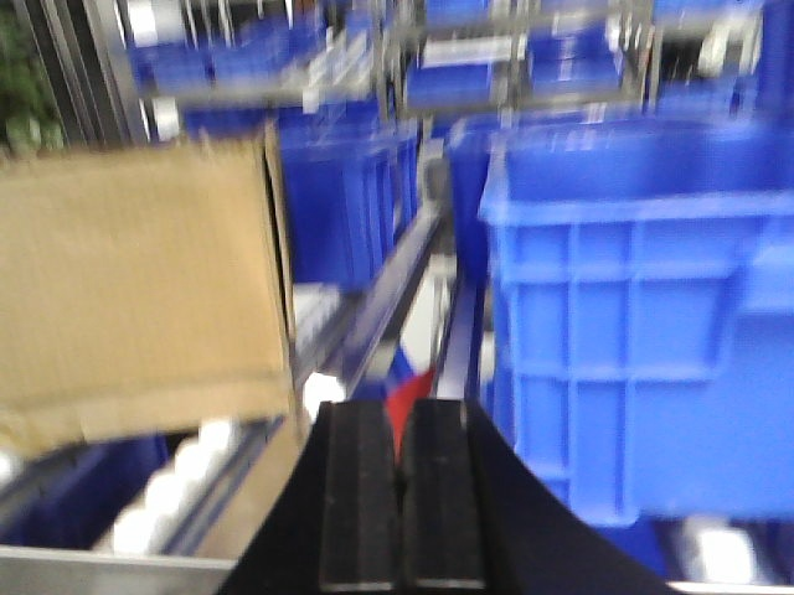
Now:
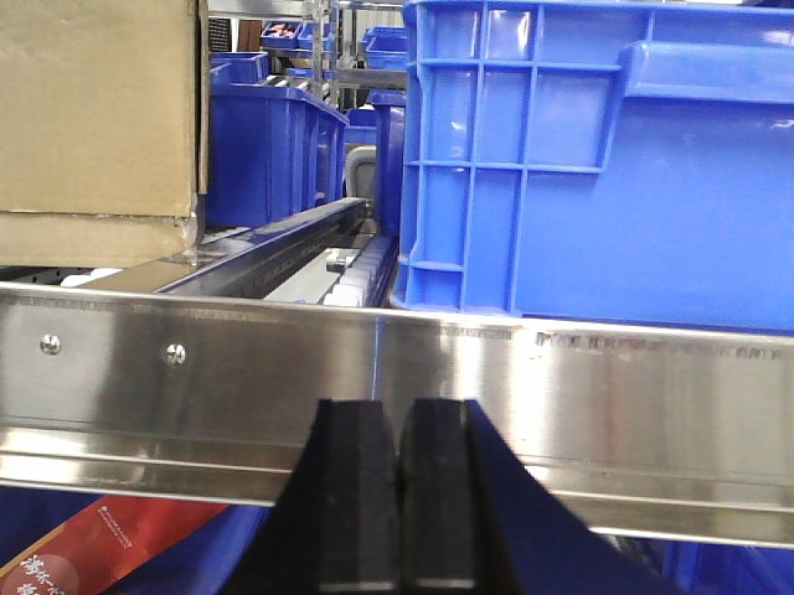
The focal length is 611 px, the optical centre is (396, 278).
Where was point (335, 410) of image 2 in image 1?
on the gripper
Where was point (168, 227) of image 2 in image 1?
[264, 380]
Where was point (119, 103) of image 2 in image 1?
[205, 276]
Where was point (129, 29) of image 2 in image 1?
[204, 205]
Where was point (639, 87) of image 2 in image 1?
[757, 305]
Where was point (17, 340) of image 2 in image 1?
out of view
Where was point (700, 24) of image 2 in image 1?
out of view
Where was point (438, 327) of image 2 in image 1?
hidden
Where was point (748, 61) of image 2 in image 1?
out of view
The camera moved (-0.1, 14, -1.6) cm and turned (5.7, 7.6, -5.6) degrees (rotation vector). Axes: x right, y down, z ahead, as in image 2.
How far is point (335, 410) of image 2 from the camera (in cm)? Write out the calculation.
Same point in image 1: it moves with the camera, so can't triangulate
Estimated depth ≈ 10.7 cm
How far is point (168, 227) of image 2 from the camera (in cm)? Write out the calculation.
Same point in image 1: (264, 380)
Lens distortion: small
Corrected for the turn = (264, 380) rotated by (-5.7, -7.6, 5.6) degrees = (159, 431)
Parallax in y = 431 − 227 = 204 px
Pixels from centre = 431 − 278 = 153 px
Depth = (focal length × move down − pixels from centre × move ahead) / parallax = (611 × 14 − 153 × (-1.6)) / 204 = (8554 − (-244.8)) / 204 = 8798.8 / 204 = 43.1 cm
